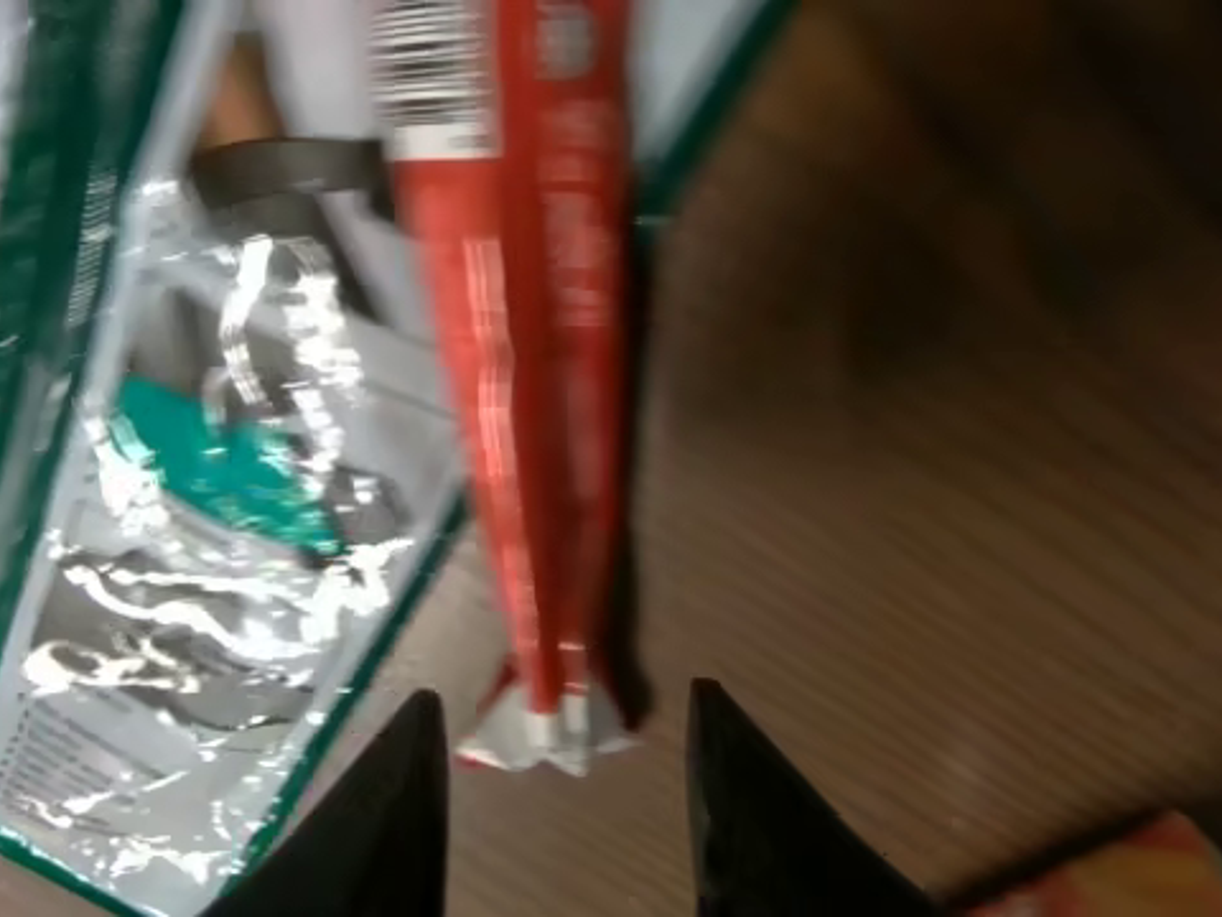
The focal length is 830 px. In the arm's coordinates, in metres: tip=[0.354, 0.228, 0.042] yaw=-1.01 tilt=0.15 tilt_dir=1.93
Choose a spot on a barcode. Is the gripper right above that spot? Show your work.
Barcode: at (434, 54)
Spot straight below the gripper: (586, 583)
Offset right in the picture ≈ -0.020 m
Offset up in the picture ≈ 0.075 m
Picture right, in the arm's axes = (cos(yaw), sin(yaw)) = (cos(-1.01), sin(-1.01)) = (0.532, -0.847)
Picture up, in the arm's axes = (-sin(yaw), cos(yaw)) = (0.847, 0.532)
Move = offset right × picture right + offset up × picture up = -0.020 × (0.532, -0.847) + 0.075 × (0.847, 0.532) = (0.053, 0.057) m
New position = tip + move = (0.354, 0.228) + (0.053, 0.057) = (0.407, 0.285) m
Distance to move = √(0.053² + 0.057²) = 0.078 m
Lined up (within 0.02 m)? 0.078 ≥ 0.02, so no
